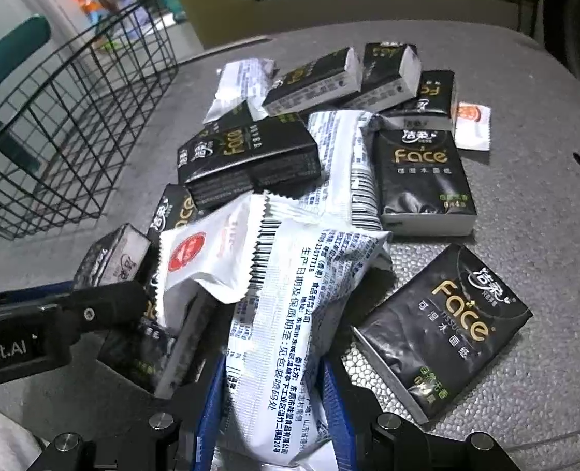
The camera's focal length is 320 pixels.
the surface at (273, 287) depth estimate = 110 mm
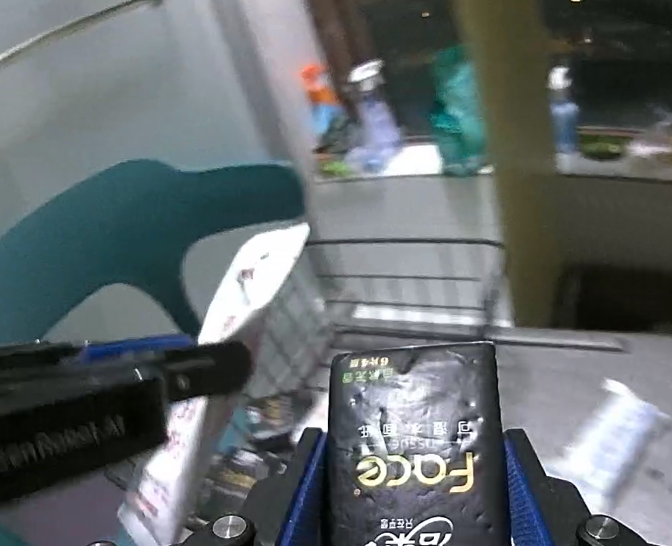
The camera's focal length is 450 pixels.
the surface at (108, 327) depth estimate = 835 mm
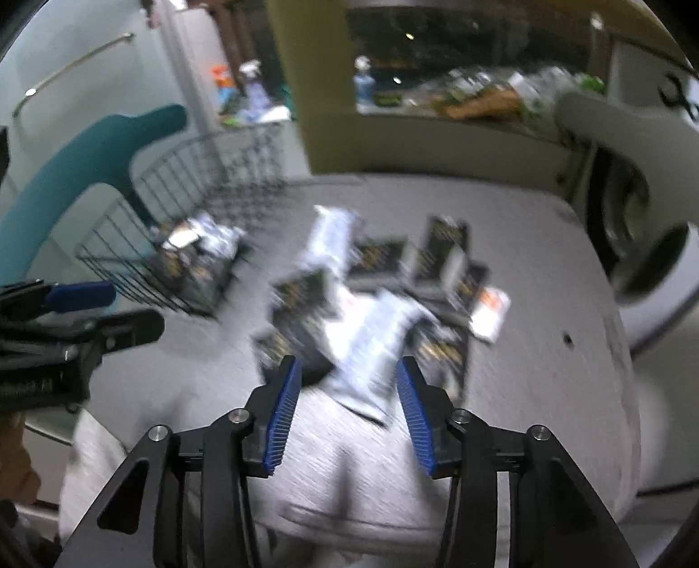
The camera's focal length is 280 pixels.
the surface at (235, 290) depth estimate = 321 mm
